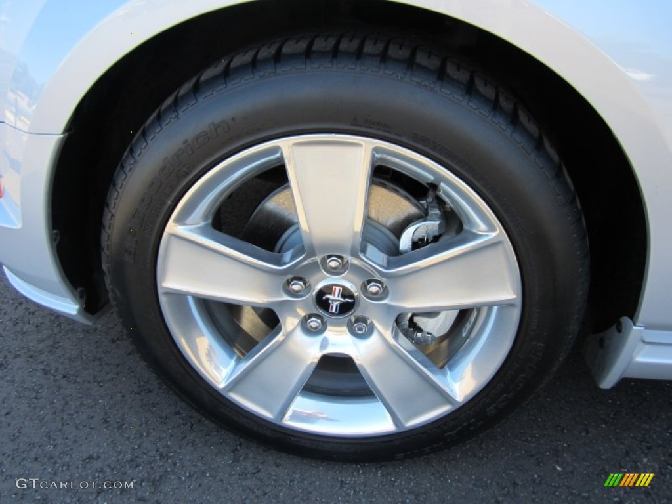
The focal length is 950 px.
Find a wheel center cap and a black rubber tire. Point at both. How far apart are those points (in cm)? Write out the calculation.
Wheel center cap: at (335, 300), depth: about 134.9 cm
Black rubber tire: at (388, 114), depth: about 119.8 cm
Gap in the image plane: about 25.2 cm
Depth gap = 134.9 - 119.8 = 15.1 cm
Straight-line distance = sqrt(gap in the image plane^2 + depth gap^2) = sqrt(25.2^2 + 15.1^2) = 29.4 cm
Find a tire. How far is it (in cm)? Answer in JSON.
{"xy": [347, 246], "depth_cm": 129.3}
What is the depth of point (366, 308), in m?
1.350
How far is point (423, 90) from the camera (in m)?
1.197
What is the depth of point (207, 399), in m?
1.434
